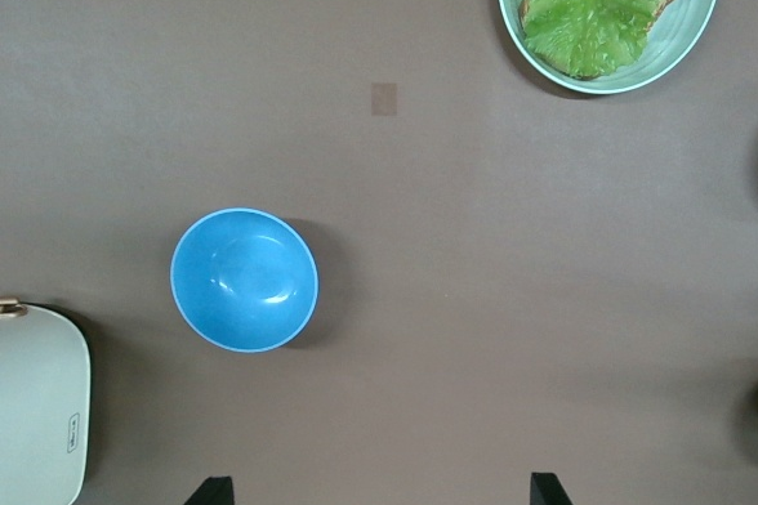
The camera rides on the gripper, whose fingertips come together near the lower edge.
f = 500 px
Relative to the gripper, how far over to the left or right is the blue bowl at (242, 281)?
left: 16.5 cm
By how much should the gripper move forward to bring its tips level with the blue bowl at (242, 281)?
34.4 cm
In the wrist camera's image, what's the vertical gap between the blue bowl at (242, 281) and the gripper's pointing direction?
up: 4.6 cm
